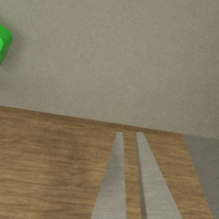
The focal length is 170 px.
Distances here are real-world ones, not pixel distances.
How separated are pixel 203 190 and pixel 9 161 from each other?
253.0 centimetres

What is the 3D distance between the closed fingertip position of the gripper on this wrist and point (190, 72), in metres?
0.33

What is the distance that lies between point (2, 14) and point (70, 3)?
0.453 ft

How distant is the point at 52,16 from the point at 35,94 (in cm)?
20.7

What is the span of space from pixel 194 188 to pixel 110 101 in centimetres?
61.0

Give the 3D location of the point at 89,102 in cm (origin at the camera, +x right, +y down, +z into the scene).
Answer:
(-5.5, -2.0, 46.1)

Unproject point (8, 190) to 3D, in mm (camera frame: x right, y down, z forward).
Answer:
(-365, 292, 623)

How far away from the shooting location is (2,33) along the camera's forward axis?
337 mm

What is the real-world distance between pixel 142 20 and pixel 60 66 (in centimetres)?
20.8

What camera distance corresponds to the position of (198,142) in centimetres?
166.1

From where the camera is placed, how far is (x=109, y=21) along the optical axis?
33.0 cm

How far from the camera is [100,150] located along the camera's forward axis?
2.669 ft

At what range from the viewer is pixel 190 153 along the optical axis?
1774 millimetres

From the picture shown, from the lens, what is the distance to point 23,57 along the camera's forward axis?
1.277 ft

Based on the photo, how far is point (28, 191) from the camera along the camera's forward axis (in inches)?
24.79

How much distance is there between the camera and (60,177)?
68.5 centimetres

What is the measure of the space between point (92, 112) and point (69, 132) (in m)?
0.43

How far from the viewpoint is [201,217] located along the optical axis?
648mm

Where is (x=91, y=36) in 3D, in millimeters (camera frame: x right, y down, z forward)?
(-38, -153, 350)
